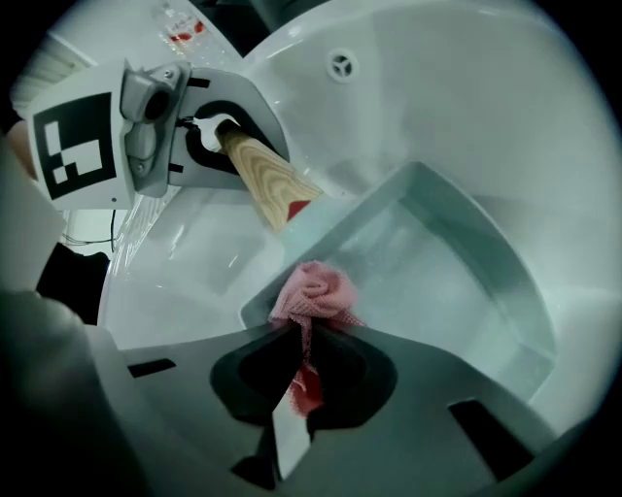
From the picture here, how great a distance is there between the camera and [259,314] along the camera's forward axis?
0.354 feet

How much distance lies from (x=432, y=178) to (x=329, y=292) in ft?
0.351

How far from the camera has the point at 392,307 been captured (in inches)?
3.64

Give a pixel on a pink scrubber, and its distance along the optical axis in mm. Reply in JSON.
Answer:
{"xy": [316, 292], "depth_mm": 103}

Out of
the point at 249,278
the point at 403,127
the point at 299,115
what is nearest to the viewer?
the point at 403,127

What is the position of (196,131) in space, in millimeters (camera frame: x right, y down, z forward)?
(-91, -93, 82)

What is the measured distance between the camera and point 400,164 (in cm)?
7.6

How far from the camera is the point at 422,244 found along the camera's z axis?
0.304ft

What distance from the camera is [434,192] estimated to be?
3.08 inches

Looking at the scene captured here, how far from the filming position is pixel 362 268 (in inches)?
4.11

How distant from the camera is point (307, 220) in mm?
89

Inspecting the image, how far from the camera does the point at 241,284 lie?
18.2cm

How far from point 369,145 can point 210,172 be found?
0.138 meters

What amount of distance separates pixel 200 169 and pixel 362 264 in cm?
15.0

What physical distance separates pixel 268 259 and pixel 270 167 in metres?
0.116

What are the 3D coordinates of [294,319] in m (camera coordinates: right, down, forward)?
(-0.011, 0.055, 0.100)

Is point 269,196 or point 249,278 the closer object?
point 269,196

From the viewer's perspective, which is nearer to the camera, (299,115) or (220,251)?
(299,115)
